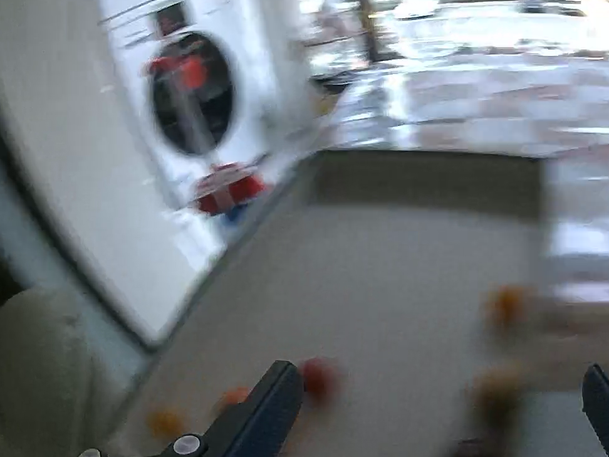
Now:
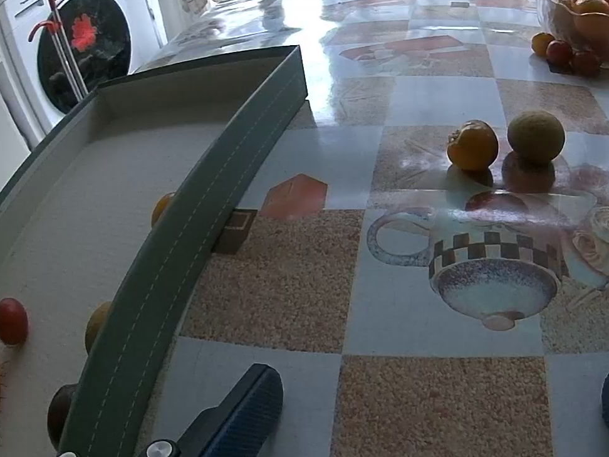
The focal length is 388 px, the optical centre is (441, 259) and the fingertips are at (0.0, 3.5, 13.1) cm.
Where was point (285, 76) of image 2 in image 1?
[545, 189]
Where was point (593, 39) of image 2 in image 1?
out of view
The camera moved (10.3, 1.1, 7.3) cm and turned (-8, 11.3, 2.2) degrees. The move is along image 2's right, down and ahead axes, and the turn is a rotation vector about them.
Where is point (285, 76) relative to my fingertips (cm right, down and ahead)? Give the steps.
Match in image 1: (545, 189)
Lens distortion: too large to triangulate
Depth ≈ 18.2 cm
Right of the camera ≈ -8.5 cm
Down from the camera ≈ -10.0 cm
Offset = (right, down, depth) - fingertips = (-8.5, -10.0, 18.2) - (0.0, 3.5, 13.1) = (-8.5, -13.5, 5.1) cm
Between the fingers? no
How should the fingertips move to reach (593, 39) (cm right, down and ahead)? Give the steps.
Match in image 1: out of view, so can't triangulate
Depth ≈ 23.9 cm
Right of the camera ≈ 11.3 cm
Down from the camera ≈ -16.4 cm
Offset = (right, down, depth) - fingertips = (11.3, -16.4, 23.9) - (0.0, 3.5, 13.1) = (11.3, -19.9, 10.8) cm
Between the fingers? no
